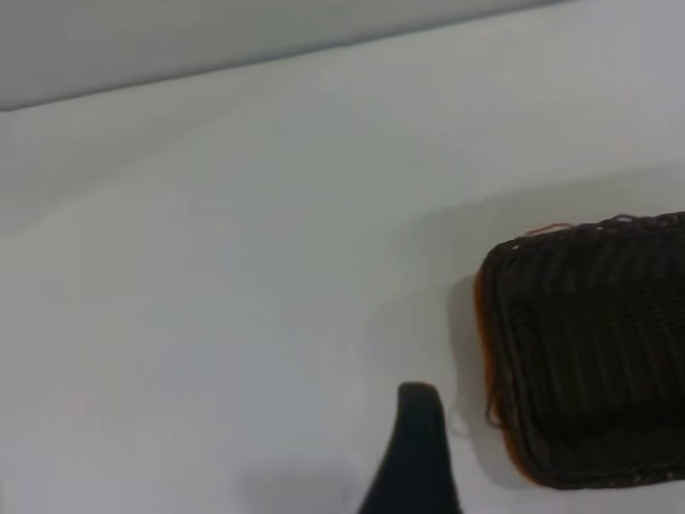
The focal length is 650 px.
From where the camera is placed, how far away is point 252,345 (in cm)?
63.2

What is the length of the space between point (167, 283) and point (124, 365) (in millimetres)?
88

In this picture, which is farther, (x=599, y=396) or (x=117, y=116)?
(x=117, y=116)

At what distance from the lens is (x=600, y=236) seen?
0.534 meters

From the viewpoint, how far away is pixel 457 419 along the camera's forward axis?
1.963 feet

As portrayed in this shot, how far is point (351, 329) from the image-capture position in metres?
0.634

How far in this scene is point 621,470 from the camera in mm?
477

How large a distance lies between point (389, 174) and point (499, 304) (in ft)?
0.725

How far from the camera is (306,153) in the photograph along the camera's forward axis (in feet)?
2.289

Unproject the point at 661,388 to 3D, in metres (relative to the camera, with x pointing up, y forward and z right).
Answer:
(-0.106, 0.568, 0.267)

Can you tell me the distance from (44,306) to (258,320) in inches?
8.31

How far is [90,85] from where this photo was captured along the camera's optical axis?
746 mm

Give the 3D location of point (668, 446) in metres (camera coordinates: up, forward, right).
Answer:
(-0.141, 0.513, 0.247)

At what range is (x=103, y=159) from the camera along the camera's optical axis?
699 millimetres

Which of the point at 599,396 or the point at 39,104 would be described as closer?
the point at 599,396

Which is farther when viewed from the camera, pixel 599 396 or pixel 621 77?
pixel 621 77

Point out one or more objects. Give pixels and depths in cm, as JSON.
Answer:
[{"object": "baskets", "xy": [598, 343], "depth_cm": 58.1}]

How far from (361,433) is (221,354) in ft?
0.501
